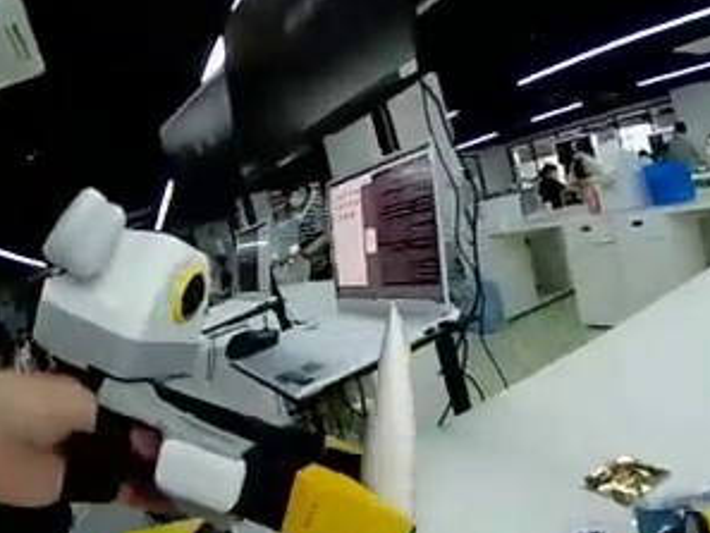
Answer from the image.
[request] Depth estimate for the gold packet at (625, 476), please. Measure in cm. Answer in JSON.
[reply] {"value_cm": 38.0}
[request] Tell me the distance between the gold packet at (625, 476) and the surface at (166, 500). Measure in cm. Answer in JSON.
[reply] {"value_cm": 39.0}
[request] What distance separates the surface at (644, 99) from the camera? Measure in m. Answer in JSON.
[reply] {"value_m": 4.655}
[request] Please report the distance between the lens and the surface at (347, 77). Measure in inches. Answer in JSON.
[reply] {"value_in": 23.9}
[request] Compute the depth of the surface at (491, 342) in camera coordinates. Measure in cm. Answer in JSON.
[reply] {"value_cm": 330.0}
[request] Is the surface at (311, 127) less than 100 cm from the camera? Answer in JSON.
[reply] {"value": true}
